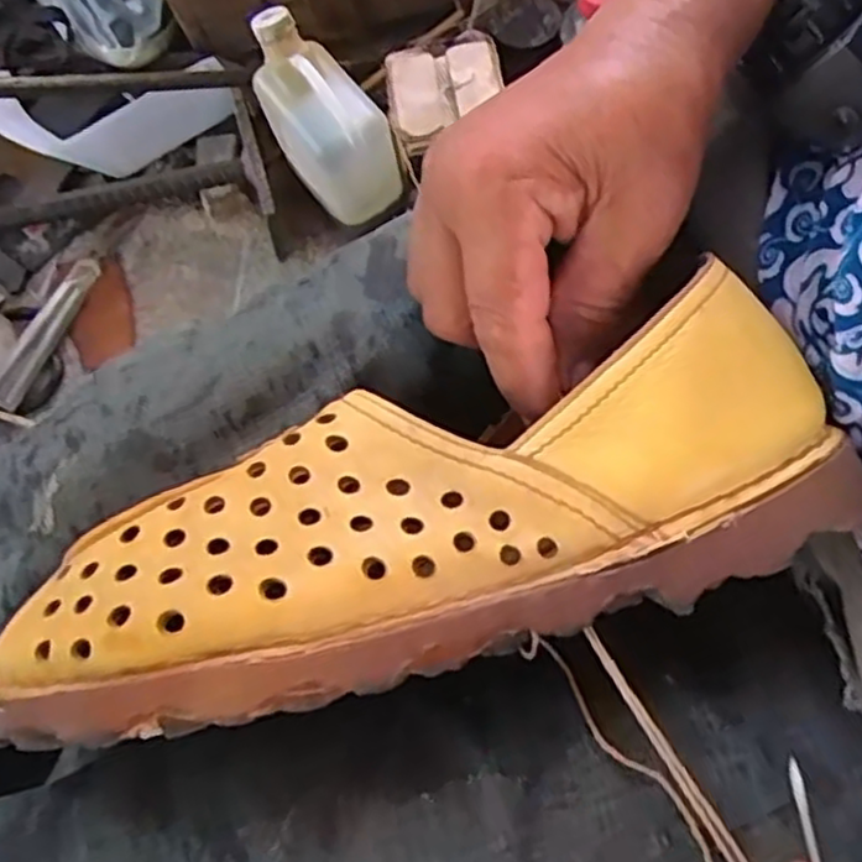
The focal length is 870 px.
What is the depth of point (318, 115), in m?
0.654
